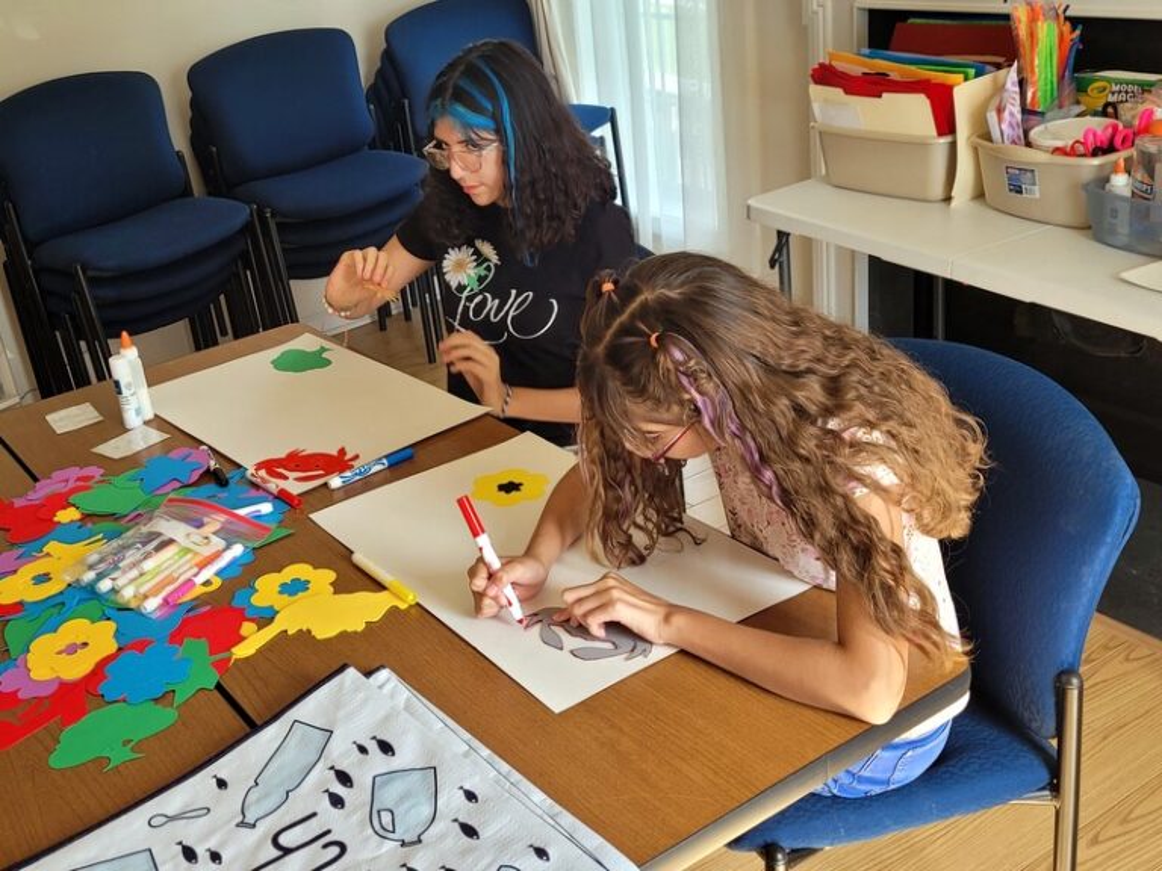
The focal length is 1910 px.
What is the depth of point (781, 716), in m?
1.670
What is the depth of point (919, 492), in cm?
173.1
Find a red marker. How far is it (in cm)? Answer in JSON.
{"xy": [489, 554], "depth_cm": 182.7}
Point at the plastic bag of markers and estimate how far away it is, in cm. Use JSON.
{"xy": [167, 555], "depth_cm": 196.3}
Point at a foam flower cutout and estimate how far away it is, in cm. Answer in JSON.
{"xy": [71, 650], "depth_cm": 185.9}
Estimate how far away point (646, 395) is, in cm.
174.7
